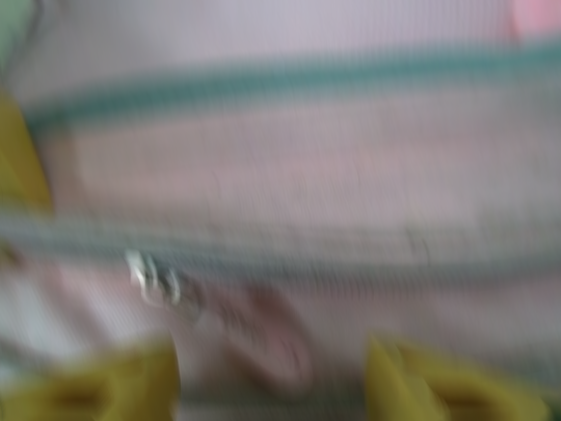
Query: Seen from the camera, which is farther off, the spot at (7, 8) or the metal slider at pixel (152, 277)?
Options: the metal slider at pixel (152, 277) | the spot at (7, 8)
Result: the spot at (7, 8)
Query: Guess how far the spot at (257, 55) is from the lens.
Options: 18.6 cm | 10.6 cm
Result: 10.6 cm
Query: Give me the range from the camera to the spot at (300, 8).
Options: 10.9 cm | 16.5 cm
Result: 10.9 cm
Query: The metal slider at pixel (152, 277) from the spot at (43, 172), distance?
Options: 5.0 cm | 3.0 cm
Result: 5.0 cm
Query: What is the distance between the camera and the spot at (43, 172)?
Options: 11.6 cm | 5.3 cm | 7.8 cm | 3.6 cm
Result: 11.6 cm
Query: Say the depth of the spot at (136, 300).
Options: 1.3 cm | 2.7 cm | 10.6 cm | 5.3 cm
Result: 10.6 cm
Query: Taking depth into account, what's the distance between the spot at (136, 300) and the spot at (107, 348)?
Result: 1.4 cm.
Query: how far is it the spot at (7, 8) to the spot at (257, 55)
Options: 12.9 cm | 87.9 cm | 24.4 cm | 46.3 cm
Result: 46.3 cm
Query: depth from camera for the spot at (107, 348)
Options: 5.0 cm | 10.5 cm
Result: 10.5 cm
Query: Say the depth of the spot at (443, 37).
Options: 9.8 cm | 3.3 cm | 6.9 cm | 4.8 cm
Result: 9.8 cm
